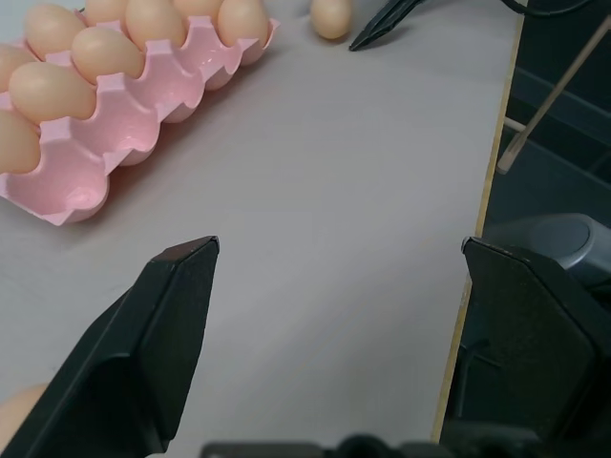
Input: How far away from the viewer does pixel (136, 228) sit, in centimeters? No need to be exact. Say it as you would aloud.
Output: Twenty-one centimetres.
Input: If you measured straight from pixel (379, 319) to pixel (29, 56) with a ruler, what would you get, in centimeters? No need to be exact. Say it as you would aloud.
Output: Twenty-seven centimetres.
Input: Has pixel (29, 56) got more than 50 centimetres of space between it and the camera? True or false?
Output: False.
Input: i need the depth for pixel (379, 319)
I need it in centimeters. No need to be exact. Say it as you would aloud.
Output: Nineteen centimetres.
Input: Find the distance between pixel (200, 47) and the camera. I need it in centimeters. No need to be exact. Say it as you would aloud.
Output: Twenty-seven centimetres.
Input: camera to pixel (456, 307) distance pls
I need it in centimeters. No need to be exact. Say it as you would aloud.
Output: Twenty centimetres.
